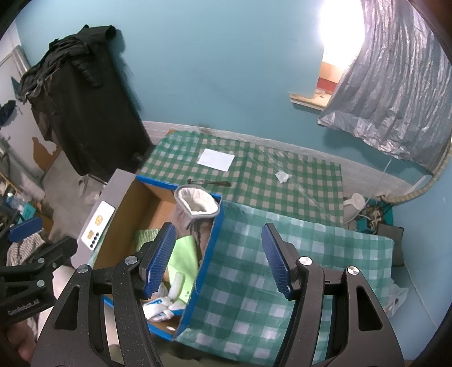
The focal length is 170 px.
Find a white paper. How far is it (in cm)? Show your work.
Pixel: (215, 159)
Edges: (200, 156), (231, 163)
Size in the image = sqrt((231 - 200)**2 + (163 - 156)**2) = 32 px
True size ~ 18.9 cm
Distance = focal length * true size / size in the image = 170 * 18.9 / 32 = 100.4 cm
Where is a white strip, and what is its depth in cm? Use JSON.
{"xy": [360, 177], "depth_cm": 86.7}
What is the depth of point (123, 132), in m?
1.047
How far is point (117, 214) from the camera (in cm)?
35.2
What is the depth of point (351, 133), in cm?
60.8
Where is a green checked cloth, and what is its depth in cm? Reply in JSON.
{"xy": [311, 195], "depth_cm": 80.8}
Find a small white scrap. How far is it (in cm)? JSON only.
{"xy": [281, 176], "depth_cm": 86.9}
